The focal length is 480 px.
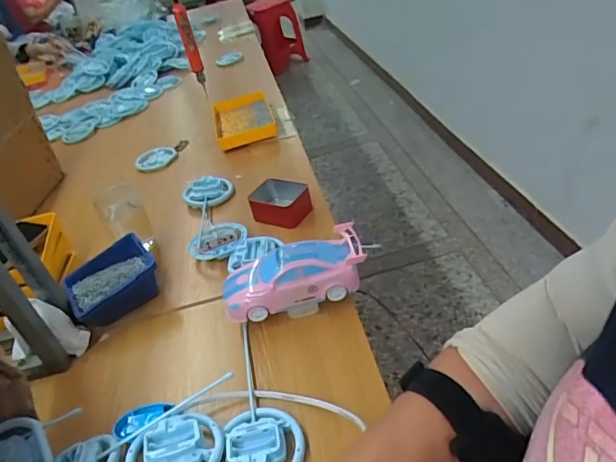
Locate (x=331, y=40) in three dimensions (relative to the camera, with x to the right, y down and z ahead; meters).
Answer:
(0.083, -0.674, 1.714)

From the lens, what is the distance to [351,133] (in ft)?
6.33

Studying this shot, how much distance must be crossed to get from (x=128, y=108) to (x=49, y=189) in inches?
12.15

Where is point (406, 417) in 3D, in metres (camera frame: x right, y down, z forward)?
(0.060, 0.115, 0.299)

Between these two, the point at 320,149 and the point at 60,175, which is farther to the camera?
the point at 320,149

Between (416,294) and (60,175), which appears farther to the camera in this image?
(416,294)

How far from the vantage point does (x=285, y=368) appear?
2.070 ft

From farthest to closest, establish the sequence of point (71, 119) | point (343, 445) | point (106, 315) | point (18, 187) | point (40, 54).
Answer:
point (40, 54) → point (71, 119) → point (18, 187) → point (106, 315) → point (343, 445)

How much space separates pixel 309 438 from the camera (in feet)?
1.76

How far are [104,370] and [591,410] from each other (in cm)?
64.8

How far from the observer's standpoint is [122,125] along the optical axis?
1231 mm

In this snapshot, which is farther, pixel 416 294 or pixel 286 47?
pixel 286 47

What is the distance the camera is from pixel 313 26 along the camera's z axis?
177.1 centimetres

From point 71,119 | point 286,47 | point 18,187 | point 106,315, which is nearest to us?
point 106,315

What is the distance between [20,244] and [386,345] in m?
1.06

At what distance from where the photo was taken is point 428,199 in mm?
1773

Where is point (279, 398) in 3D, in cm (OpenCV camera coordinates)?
(-3.5, 20.1, 58.1)

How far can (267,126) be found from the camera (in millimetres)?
982

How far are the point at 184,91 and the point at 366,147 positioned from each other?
2.765 ft

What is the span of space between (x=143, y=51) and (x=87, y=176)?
479mm

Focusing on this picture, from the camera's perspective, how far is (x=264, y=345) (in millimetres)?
648

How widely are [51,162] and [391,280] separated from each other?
1.04 meters

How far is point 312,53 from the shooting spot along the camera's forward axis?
186.1 centimetres
